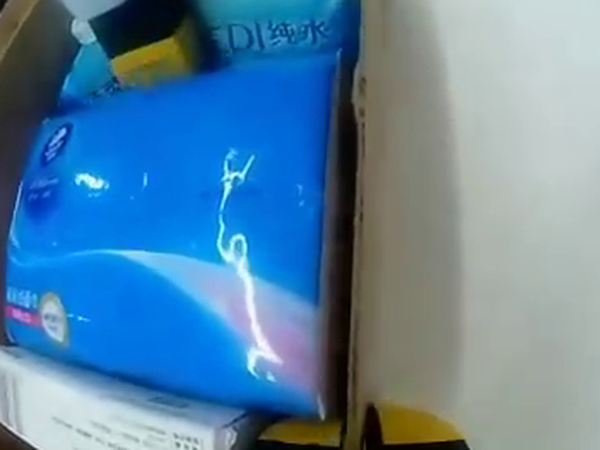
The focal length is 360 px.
> What depth does the camera see the surface at (x=293, y=375) at?
(1) 1.9 centimetres
(2) 14.1 centimetres
(3) 3.7 centimetres
(4) 7.2 centimetres
4
> I want to know how far the surface at (x=127, y=106) is from the camera.
(1) 10.3 centimetres
(2) 5.4 centimetres
(3) 2.8 centimetres
1
> Can you tell how far the surface at (x=146, y=156) is from the camera?
(1) 17.7 centimetres
(2) 9.3 centimetres
(3) 33.7 centimetres
(4) 4.9 centimetres
2
> For this image, determine the depth of the surface at (x=448, y=168).
(1) 3.6 centimetres
(2) 24.7 centimetres
(3) 13.0 centimetres
(4) 6.8 centimetres
3
> Distance from the surface at (x=293, y=375) to the surface at (x=146, y=156)?
(1) 21.2 centimetres
(2) 14.6 centimetres
(3) 10.0 centimetres
(4) 6.9 centimetres
4
> From the camera, how far is the surface at (x=510, y=132)?
(1) 12.6 centimetres
(2) 23.6 centimetres
1
